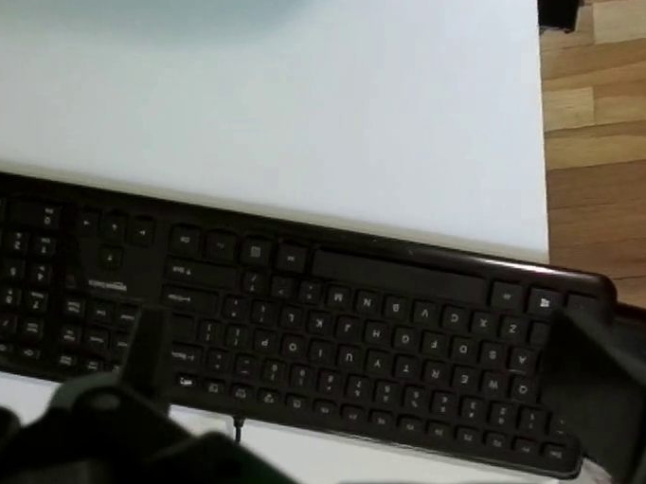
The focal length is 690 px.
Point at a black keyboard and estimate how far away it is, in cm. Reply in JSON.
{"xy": [354, 334], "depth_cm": 45.7}
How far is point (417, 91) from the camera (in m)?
0.450
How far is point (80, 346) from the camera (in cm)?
47.7
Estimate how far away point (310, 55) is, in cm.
45.2
